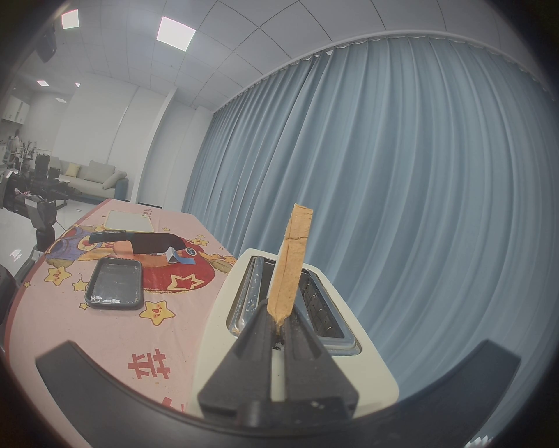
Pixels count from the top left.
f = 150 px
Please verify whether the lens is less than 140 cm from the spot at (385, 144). Yes
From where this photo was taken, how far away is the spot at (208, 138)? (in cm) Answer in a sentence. Relative to the camera, the spot at (208, 138) sits at a depth of 291.9 cm.
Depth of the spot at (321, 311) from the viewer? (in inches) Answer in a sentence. The depth of the spot at (321, 311) is 5.2 in.
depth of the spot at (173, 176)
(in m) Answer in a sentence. Seen from the camera, the spot at (173, 176) lies at a depth of 3.152 m.
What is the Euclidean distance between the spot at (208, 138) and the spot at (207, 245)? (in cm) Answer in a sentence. From the spot at (208, 138) to the spot at (207, 245) it is 332.4 cm.
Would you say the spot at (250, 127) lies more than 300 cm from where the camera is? No
